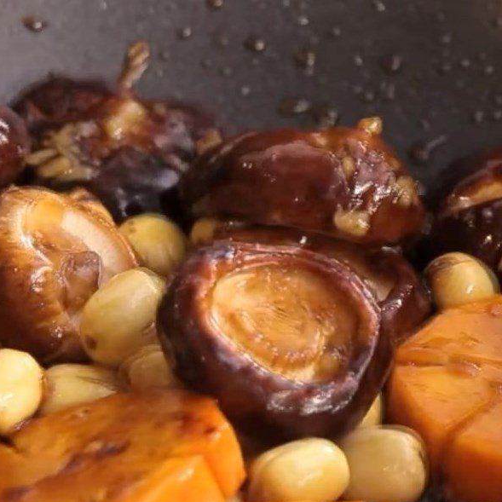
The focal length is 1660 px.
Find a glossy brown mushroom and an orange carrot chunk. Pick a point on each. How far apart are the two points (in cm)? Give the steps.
Glossy brown mushroom: pixel (310, 184), depth ≈ 26.9 cm
Orange carrot chunk: pixel (88, 490), depth ≈ 22.6 cm
Offset in the image plane ≈ 5.7 cm
Depth offset = 26.9 − 22.6 = 4.3 cm
Straight-line distance = √(offset in the image plane² + depth offset²) = √(5.7² + 4.3²) = 7.1 cm
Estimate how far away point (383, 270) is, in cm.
28.4
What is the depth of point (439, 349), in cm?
27.4
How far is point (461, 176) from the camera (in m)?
0.303
